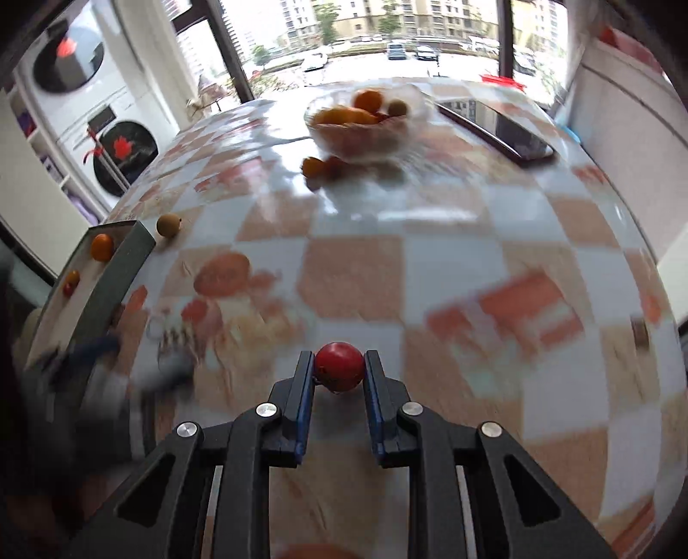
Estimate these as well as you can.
(1) If you scatter-plot the objects' pixel coordinates on matplotlib's default y-up axes without inverting them, which of the phone or the red fruit located at column 340, row 367 is plotted higher? Return JSON.
Solution: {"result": "the red fruit"}
(2) Suppose the lens faces south horizontally: is the phone more to the east or west of the image centre? Return JSON.
Solution: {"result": "west"}
(3) Counting items across the picture from one side, which side, left or right, should you count from for the phone to be counted after the red fruit located at column 340, row 367? Return JSON.
Solution: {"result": "left"}
(4) Is the sign of range_to(the phone) minus range_to(the red fruit located at column 340, row 367) positive or negative? Return JSON.
Solution: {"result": "positive"}
(5) Suppose a radar at the camera lens pinged once. Would the echo off the red fruit located at column 340, row 367 arrive after the echo off the phone? Return JSON.
Solution: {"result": "no"}
